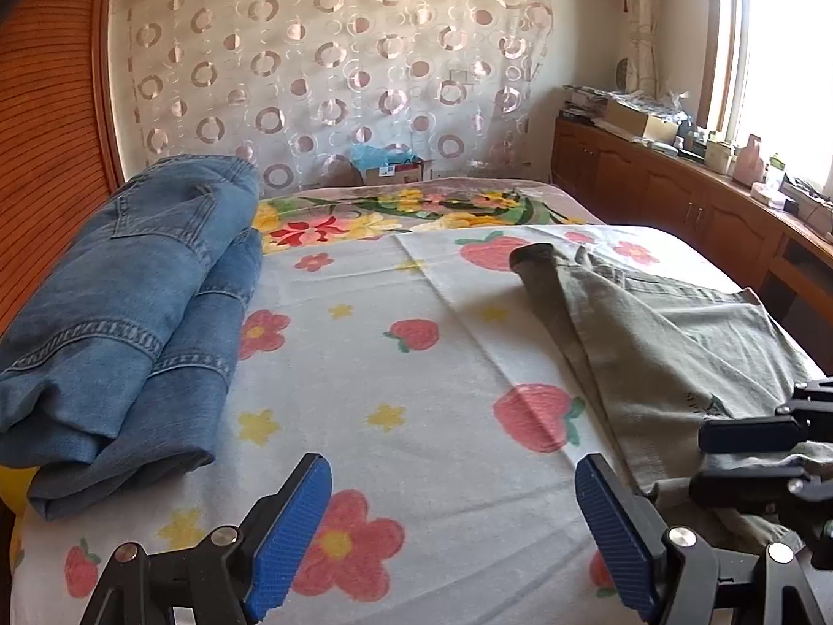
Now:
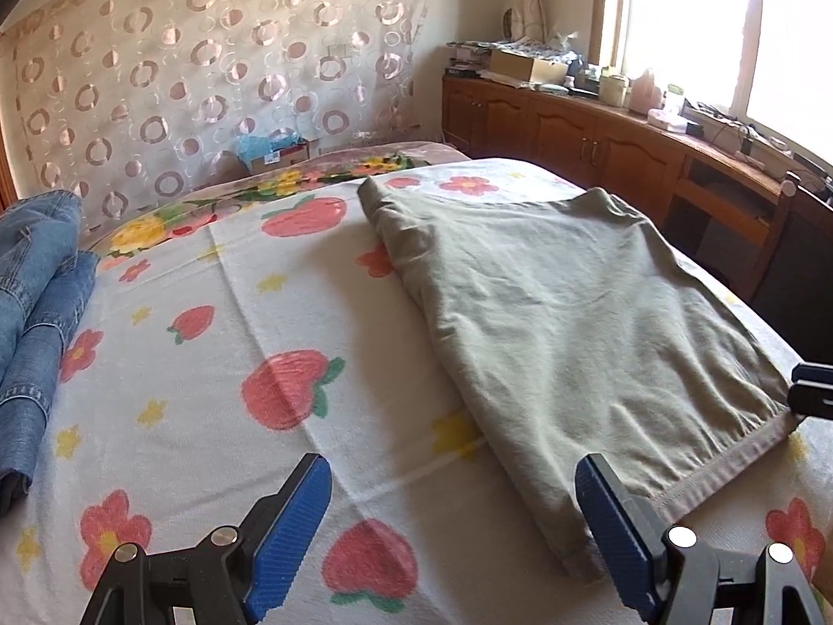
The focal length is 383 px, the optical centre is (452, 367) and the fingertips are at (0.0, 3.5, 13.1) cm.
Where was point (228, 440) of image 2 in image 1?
[488, 455]
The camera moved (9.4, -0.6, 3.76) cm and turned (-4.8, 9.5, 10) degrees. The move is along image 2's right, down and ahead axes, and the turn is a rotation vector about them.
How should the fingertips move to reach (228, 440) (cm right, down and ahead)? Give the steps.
In image 1: (488, 455)
Lens distortion: too large to triangulate
Depth by eye ≈ 14.8 cm
Right of the camera ≈ -10.1 cm
Down from the camera ≈ 3.3 cm
From the fingertips = (right, down, depth) - fingertips = (-10.1, 3.3, 14.8) - (0.0, 3.5, 13.1) = (-10.1, -0.2, 1.7) cm
Between the fingers? no
